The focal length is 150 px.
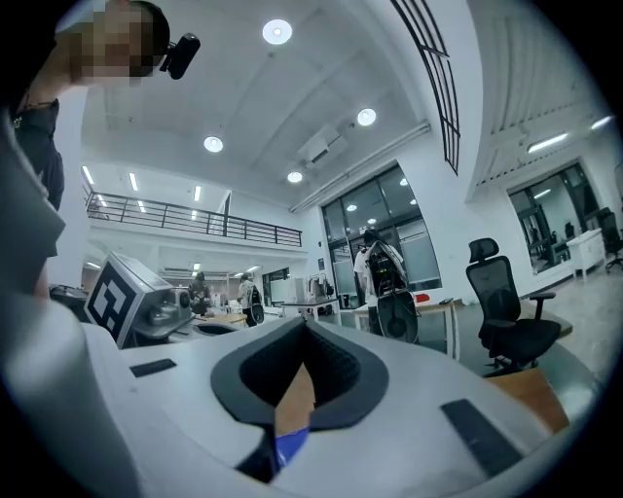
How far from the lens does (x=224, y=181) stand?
14.524 feet

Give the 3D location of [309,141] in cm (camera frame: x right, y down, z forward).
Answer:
(5.7, -290.8, 349.7)

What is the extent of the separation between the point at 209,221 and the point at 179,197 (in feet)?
8.451

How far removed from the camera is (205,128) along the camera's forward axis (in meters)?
2.868

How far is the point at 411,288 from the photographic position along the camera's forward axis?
3223 millimetres

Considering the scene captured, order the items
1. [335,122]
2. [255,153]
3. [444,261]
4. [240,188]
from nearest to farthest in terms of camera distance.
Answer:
1. [444,261]
2. [335,122]
3. [255,153]
4. [240,188]

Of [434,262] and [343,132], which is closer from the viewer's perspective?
[434,262]

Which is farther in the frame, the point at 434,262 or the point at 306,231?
the point at 306,231

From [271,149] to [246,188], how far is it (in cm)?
167.3

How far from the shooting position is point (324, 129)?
319.5cm

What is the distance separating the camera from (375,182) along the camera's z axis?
4.055 meters

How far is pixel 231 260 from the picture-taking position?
4.747m

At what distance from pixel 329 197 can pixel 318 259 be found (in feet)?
7.146

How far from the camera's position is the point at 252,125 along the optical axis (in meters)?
3.147

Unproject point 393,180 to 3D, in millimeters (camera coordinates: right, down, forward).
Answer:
(2467, -1943, 3637)

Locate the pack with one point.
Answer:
[291,446]

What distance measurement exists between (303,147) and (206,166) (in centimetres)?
318.6

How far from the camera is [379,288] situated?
1.040 meters
